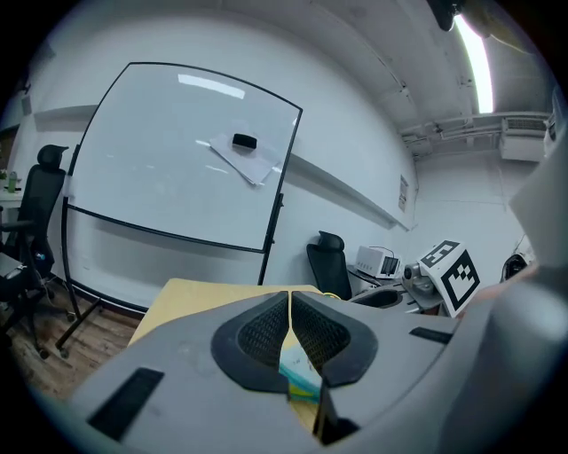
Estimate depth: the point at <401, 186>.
The depth is 1.706 meters.
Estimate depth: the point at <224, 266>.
The depth is 0.875 meters.
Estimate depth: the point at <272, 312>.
The depth is 0.085 meters.
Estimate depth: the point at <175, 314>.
The depth is 0.234 meters.
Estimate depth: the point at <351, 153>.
The depth is 1.079 meters.
